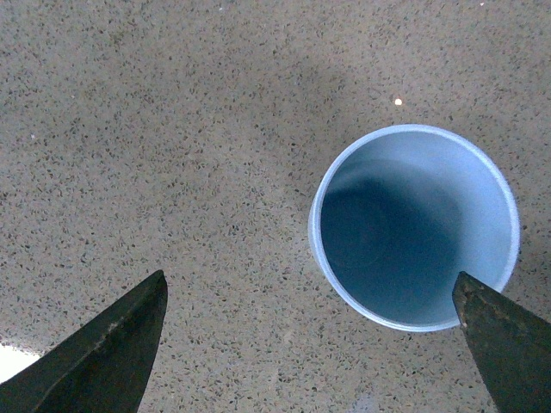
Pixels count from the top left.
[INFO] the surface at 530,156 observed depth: 24 centimeters.
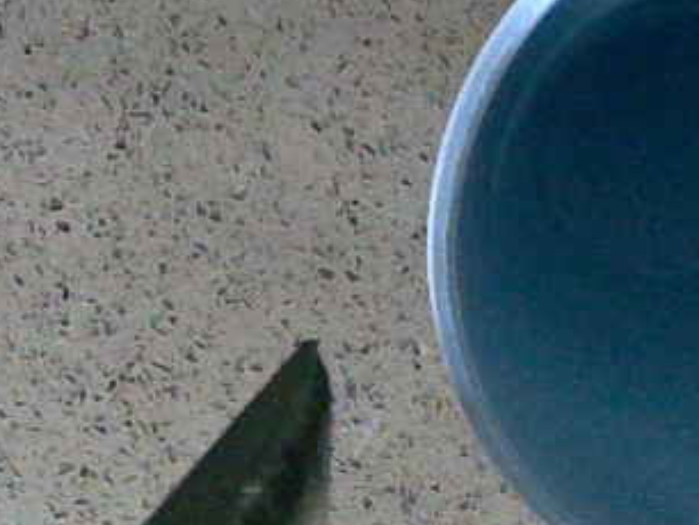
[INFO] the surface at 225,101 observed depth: 19 centimeters.
